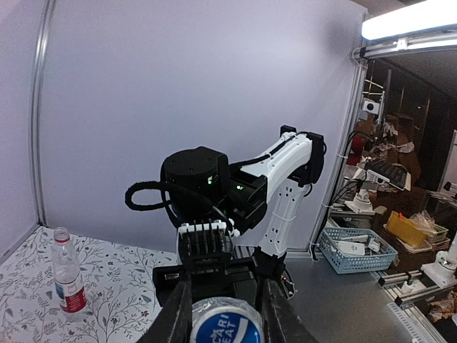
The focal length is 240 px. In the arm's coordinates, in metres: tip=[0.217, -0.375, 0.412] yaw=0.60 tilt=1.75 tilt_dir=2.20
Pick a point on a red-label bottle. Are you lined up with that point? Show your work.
Red-label bottle: at (66, 271)
Where the gripper would land if lowered vertically: (226, 294)
Gap right in the picture ≈ -0.262 m
Gap up in the picture ≈ 0.224 m
Picture right, in the arm's axes = (cos(yaw), sin(yaw)) = (cos(0.60), sin(0.60)) = (0.825, 0.565)
Picture up, in the arm's axes = (-sin(yaw), cos(yaw)) = (-0.565, 0.825)
Move = gap right × picture right + gap up × picture up = -0.262 × (0.825, 0.565) + 0.224 × (-0.565, 0.825) = (-0.343, 0.037) m
New position = tip + move = (0.217, -0.375) + (-0.343, 0.037) = (-0.126, -0.338) m
Distance to move = √((-0.343)² + 0.037²) = 0.345 m
Lined up (within 0.02 m)? 0.345 ≥ 0.02, so no
